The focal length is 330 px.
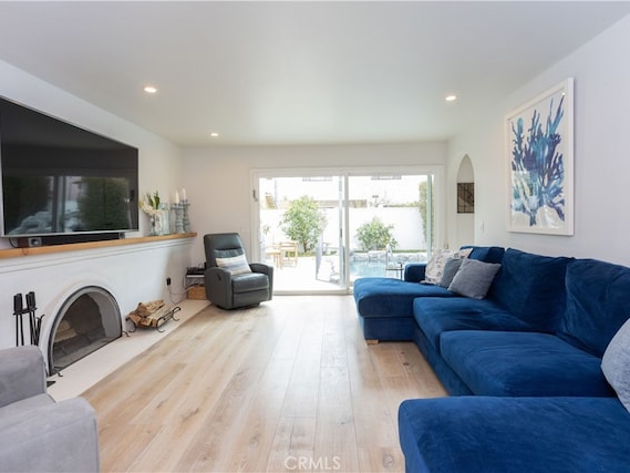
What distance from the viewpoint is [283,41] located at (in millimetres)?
2138

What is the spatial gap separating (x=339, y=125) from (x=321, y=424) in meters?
3.29

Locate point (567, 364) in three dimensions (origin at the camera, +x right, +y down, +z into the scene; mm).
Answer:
(1250, 636, 1675)

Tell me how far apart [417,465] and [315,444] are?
80 cm

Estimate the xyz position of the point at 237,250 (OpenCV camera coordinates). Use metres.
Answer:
(-1.15, 0.21, 4.95)

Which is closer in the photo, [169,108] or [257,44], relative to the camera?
[257,44]

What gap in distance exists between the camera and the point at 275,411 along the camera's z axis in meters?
2.10

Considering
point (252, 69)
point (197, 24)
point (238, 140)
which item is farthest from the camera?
point (238, 140)

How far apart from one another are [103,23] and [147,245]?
2.56m

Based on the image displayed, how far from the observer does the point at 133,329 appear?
3584mm

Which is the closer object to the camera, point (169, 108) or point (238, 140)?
point (169, 108)

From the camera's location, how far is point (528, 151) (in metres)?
2.93

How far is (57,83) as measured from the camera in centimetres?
271

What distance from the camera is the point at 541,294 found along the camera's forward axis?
2.36 m

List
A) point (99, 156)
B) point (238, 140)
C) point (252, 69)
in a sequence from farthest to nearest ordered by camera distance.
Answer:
point (238, 140) > point (99, 156) > point (252, 69)

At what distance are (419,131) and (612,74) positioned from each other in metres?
2.48

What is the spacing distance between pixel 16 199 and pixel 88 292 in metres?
1.15

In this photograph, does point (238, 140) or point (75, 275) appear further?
point (238, 140)

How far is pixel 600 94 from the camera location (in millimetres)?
2204

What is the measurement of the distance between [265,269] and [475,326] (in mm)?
3037

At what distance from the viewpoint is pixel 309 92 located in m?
3.00

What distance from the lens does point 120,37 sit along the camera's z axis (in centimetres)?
205

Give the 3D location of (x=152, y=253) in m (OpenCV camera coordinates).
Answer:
(-2.00, 0.20, 4.09)
